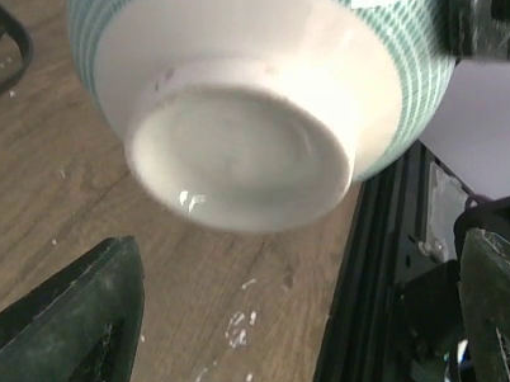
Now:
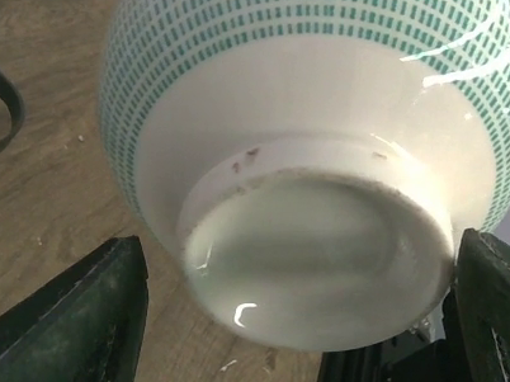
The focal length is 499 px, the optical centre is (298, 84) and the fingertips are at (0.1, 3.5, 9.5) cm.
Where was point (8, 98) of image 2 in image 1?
[15, 35]
